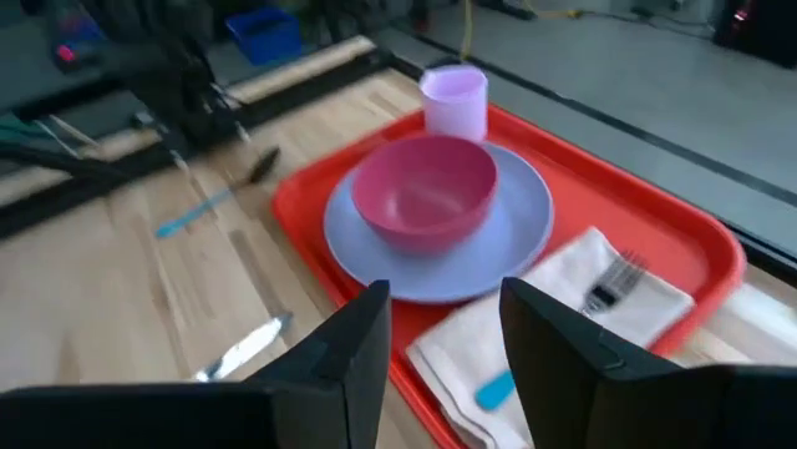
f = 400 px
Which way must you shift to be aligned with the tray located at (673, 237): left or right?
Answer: Confirmed: right.
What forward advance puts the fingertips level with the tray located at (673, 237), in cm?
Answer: Looks like 29.5 centimetres.
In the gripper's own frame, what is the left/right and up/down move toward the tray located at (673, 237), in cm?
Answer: It's 27.2 centimetres right and 10.5 centimetres down in the gripper's frame.
